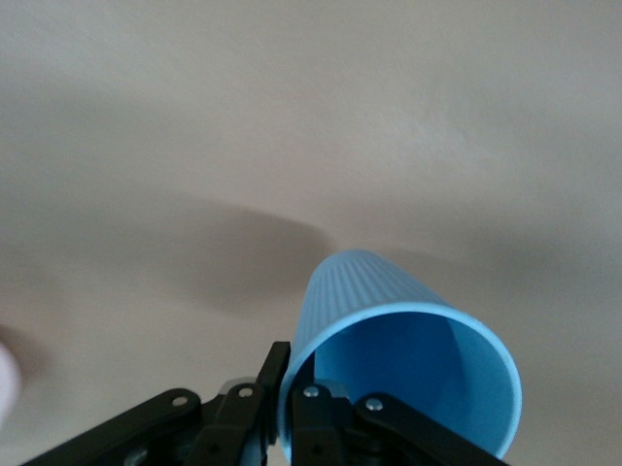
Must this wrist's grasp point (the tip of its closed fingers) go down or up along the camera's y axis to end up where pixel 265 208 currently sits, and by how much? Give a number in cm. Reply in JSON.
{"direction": "up", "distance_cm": 8.3}

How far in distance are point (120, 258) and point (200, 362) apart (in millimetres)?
104

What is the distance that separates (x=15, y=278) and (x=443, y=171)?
0.325m

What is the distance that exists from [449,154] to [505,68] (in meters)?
0.069

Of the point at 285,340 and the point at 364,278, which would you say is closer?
the point at 364,278

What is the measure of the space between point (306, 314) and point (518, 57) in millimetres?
235

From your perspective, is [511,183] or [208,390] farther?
[208,390]

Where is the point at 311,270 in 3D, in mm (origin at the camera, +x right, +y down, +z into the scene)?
(-2, 26, 292)

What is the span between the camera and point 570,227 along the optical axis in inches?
11.73

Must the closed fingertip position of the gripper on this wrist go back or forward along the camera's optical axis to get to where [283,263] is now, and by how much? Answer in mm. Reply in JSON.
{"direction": "forward", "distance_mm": 125}

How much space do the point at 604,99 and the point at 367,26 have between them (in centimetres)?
18.1

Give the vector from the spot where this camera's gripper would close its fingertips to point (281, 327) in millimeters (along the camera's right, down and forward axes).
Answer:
(-16, 11, 139)

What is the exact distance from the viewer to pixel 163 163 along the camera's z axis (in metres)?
0.261

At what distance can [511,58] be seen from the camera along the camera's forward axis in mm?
259

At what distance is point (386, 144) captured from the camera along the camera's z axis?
0.270m

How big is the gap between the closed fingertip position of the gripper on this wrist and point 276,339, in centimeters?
14.5

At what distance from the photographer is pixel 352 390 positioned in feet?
0.644

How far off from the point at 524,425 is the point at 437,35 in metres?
0.347

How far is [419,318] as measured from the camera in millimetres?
221

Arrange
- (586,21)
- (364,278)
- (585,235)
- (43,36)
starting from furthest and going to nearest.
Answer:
(585,235)
(586,21)
(43,36)
(364,278)

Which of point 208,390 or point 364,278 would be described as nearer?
point 364,278

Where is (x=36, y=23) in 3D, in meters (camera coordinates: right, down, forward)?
(-0.171, -0.132, 0.231)

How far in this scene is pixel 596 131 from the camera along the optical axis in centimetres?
27.8

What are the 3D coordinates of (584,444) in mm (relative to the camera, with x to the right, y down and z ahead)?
(260, 199, 360)

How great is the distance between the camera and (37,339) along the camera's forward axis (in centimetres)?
28.8

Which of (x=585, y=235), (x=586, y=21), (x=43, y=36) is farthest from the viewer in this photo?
(x=585, y=235)

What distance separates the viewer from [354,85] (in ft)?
0.844
